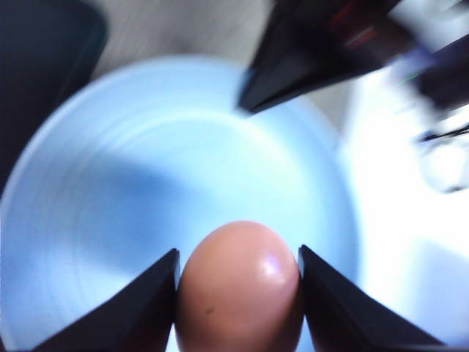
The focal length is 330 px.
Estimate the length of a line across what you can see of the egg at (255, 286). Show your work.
True size: about 3.7 cm
Opposite edges: (180, 286), (298, 286)
Size in the image = 298 - 180 = 118 px
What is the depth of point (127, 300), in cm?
8.6
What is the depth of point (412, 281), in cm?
31.5
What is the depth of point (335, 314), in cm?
8.6
